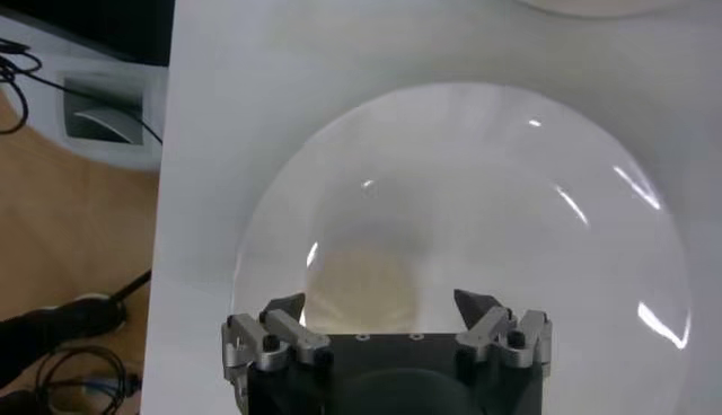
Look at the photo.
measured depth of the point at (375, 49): 268 millimeters
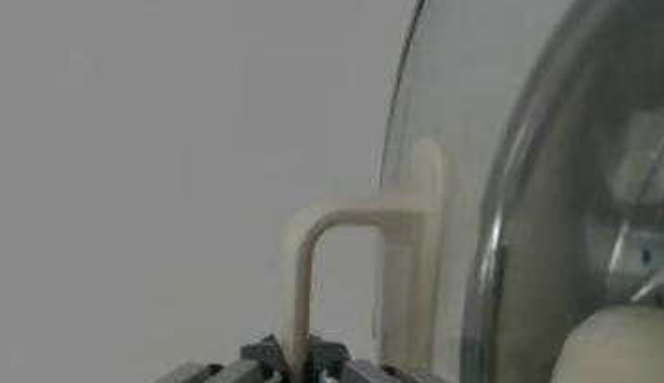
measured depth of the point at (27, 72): 414 millimeters
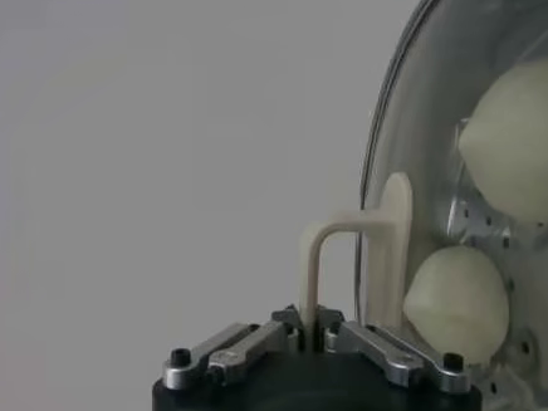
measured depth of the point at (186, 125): 447 millimeters
